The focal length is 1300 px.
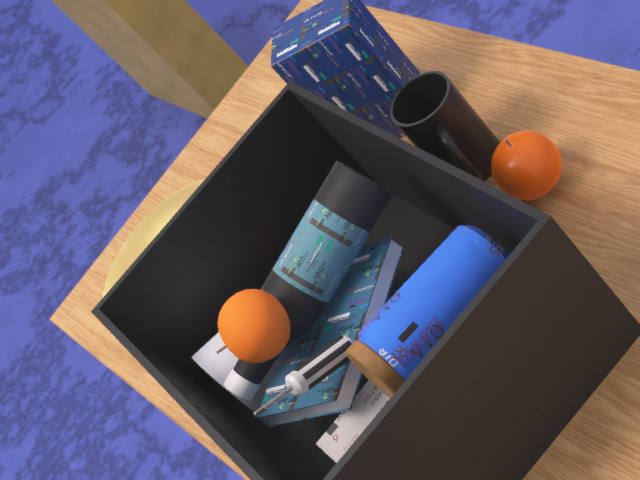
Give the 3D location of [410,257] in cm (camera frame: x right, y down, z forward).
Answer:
(9.0, 1.7, 129.4)

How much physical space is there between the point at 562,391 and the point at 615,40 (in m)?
1.42

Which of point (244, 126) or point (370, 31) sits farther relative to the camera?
point (244, 126)

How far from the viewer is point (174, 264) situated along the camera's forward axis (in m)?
1.29

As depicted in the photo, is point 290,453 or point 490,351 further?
point 290,453

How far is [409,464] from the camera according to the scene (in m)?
0.99

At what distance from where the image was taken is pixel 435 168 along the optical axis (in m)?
1.09

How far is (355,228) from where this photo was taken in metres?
1.16

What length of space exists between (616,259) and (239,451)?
1.222 ft

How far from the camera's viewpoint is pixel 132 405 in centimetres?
257.0

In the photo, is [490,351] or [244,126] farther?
[244,126]

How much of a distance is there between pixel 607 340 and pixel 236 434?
0.34 m

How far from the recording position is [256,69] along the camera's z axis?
1.67 m

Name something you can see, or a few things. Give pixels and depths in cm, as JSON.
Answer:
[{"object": "screwdriver", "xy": [313, 370], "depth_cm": 108.0}, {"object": "box", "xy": [343, 59], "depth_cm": 133.0}]

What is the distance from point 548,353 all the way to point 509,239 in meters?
0.13

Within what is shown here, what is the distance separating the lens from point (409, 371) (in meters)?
1.06

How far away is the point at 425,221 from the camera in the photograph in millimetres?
1311

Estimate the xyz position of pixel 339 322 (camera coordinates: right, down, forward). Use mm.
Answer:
(18, 74, 1168)
